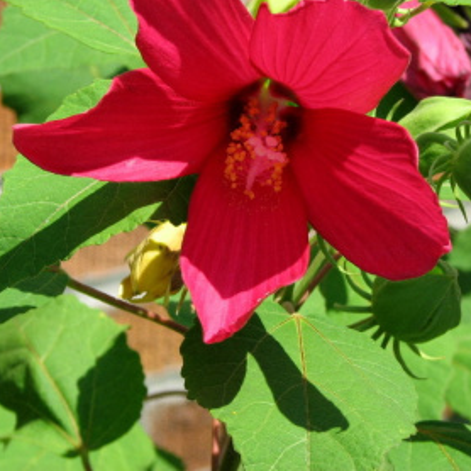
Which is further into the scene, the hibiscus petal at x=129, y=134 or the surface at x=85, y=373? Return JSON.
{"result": "surface at x=85, y=373"}
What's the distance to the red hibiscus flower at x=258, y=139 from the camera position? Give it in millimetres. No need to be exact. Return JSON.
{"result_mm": 690}
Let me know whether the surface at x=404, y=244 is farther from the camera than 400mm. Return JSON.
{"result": true}
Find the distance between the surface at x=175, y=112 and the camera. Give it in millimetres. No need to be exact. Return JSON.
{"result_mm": 665}
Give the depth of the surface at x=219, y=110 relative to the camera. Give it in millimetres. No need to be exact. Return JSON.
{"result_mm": 693}
